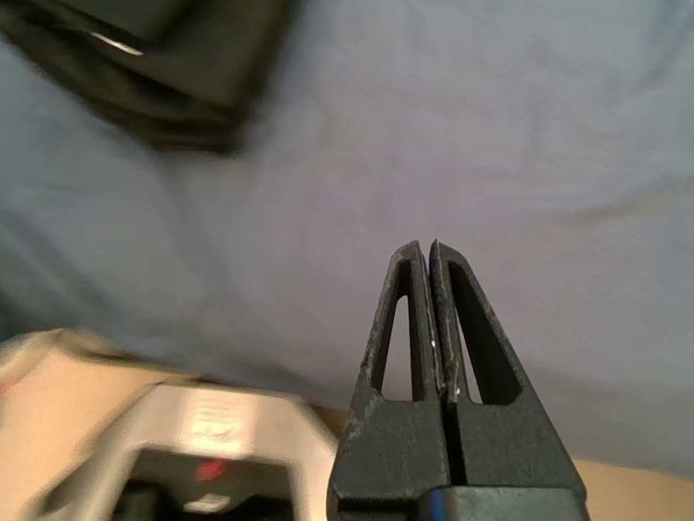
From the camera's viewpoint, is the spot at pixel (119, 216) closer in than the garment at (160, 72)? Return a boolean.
False

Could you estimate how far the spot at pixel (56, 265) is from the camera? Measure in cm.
49.2 cm.

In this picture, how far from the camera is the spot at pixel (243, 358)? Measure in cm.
46.4 cm.

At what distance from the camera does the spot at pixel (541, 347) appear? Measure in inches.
15.2 in.

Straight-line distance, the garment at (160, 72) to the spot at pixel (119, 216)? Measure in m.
0.152 m.

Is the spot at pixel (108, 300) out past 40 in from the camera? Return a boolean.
False

